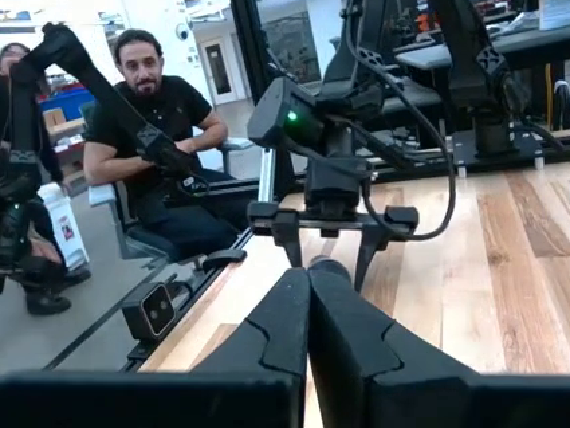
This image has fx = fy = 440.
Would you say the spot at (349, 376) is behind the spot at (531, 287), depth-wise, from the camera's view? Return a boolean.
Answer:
false
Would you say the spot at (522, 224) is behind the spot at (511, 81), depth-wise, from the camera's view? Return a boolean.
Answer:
false
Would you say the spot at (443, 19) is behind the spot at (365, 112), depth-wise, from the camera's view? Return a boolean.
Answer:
true
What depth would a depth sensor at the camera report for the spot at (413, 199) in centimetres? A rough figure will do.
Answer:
Roughly 66 cm.
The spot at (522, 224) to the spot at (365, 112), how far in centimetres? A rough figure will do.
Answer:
Roughly 22 cm.
